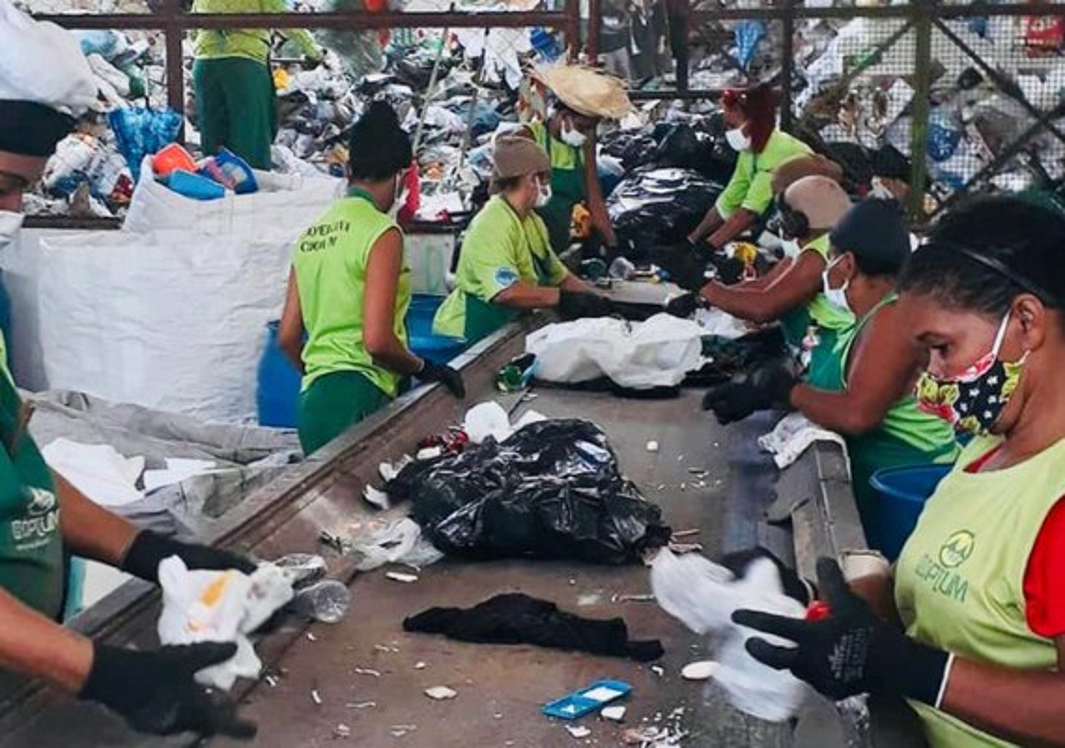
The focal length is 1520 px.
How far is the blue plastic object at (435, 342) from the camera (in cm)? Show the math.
Opposite edges: (435, 294), (435, 361)
Actual size ≈ 30.1 cm
Apparent size = 361 - 294 = 67 px
Depth = focal length * actual size / apparent size = 1520 * 30.1 / 67 = 682.9 cm
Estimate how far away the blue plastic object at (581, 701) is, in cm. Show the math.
Opposite edges: (549, 716), (627, 683)
Actual size ≈ 15.6 cm
Apparent size = sqrt((627 - 549)^2 + (716 - 683)^2) = 85 px
Depth = focal length * actual size / apparent size = 1520 * 15.6 / 85 = 279.0 cm
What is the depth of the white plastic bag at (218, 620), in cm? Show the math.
Opposite edges: (161, 595), (294, 595)
Actual size ≈ 20.1 cm
Apparent size = 294 - 161 = 133 px
Depth = focal length * actual size / apparent size = 1520 * 20.1 / 133 = 229.7 cm
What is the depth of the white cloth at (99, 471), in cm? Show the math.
Opposite edges: (41, 451), (144, 468)
Actual size ≈ 34.0 cm
Apparent size = sqrt((144 - 41)^2 + (468 - 451)^2) = 104 px
Depth = focal length * actual size / apparent size = 1520 * 34.0 / 104 = 496.9 cm
